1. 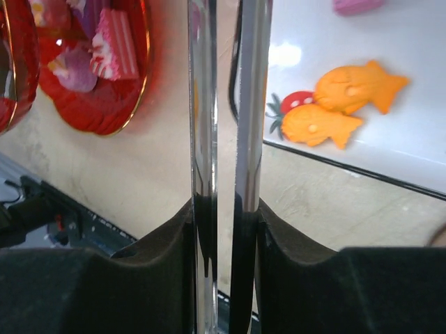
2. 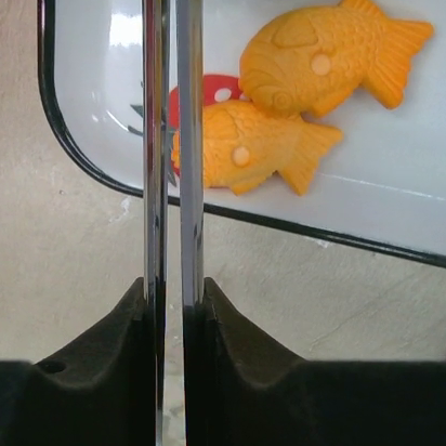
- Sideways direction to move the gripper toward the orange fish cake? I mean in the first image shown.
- Right.
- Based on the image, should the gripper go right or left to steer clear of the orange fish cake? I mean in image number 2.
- Left.
